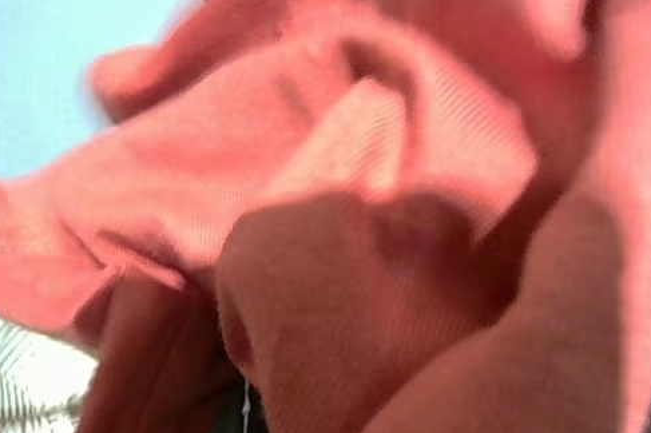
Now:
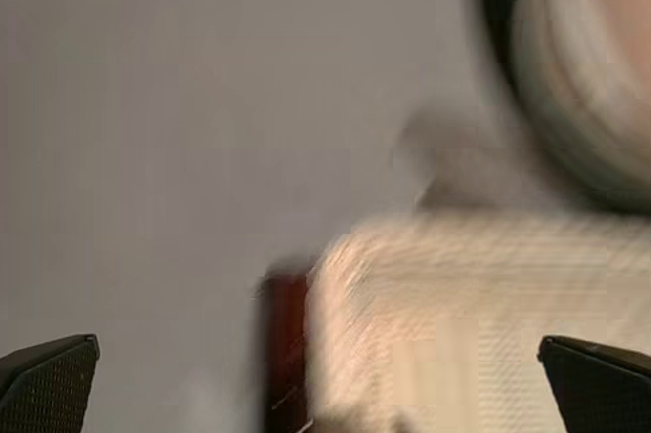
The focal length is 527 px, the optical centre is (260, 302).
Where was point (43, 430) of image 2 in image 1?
on the gripper
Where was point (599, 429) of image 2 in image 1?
on the gripper
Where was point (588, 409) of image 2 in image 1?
on the gripper
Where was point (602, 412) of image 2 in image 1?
on the gripper
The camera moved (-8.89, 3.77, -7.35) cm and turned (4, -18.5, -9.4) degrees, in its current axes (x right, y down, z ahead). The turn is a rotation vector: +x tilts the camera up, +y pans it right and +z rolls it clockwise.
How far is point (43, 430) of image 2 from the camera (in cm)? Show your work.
Same point in image 1: it moves with the camera, so can't triangulate
Estimated depth ≈ 8.4 cm
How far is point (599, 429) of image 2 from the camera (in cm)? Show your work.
Same point in image 1: it moves with the camera, so can't triangulate
Estimated depth ≈ 9.2 cm
